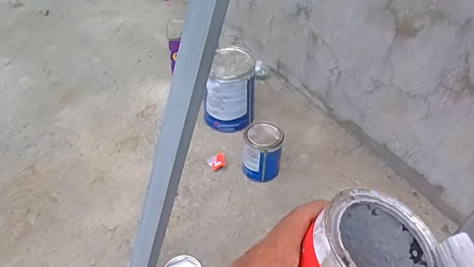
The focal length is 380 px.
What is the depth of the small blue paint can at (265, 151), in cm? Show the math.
Endpoints: (263, 121), (263, 182)
True span ≈ 16.6 cm
Span in pixels = 182 − 121 = 61 px
Depth = focal length × true span ÷ span in pixels = 380 × 16.6 ÷ 61 = 103.4 cm
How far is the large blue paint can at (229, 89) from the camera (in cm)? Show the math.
Endpoints: (231, 46), (228, 133)
True span ≈ 26.3 cm
Span in pixels = √((231 − 228)² + (133 − 46)²) = 87 px
Depth = focal length × true span ÷ span in pixels = 380 × 26.3 ÷ 87 = 114.9 cm
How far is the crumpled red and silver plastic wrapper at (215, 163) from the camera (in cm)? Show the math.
Endpoints: (208, 165), (224, 156)
True span ≈ 5.3 cm
Span in pixels = √((224 − 208)² + (165 − 156)²) = 18 px
Depth = focal length × true span ÷ span in pixels = 380 × 5.3 ÷ 18 = 111.9 cm
